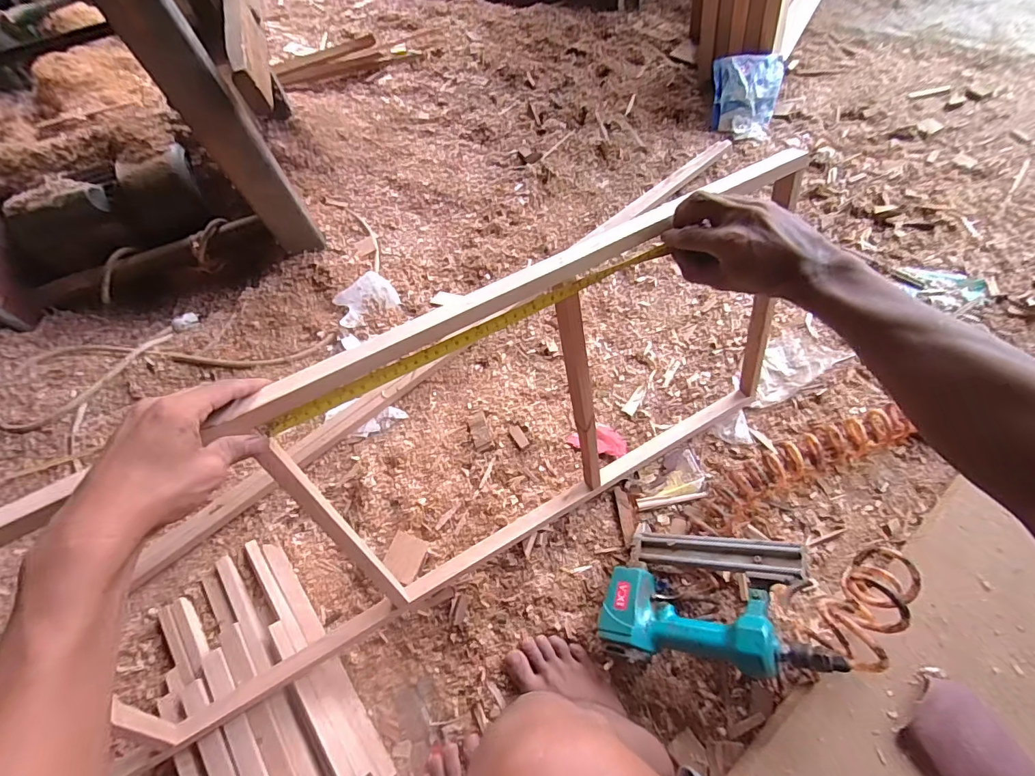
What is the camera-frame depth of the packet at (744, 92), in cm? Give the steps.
Opposite edges: (748, 54), (748, 139)
Actual size across the view: about 20.0 cm
Size in pixels = 139 - 54 = 85 px
Focal length: about 460 px
Distance = focal length * actual size / size in pixels = 460 * 20.0 / 85 = 108.2 cm
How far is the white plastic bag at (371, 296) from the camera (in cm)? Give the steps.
Opposite edges: (339, 323), (399, 295)
Actual size across the view: about 12.6 cm
Size in pixels = sqrt((399 - 339)^2 + (323 - 295)^2) = 66 px
Distance = focal length * actual size / size in pixels = 460 * 12.6 / 66 = 87.8 cm
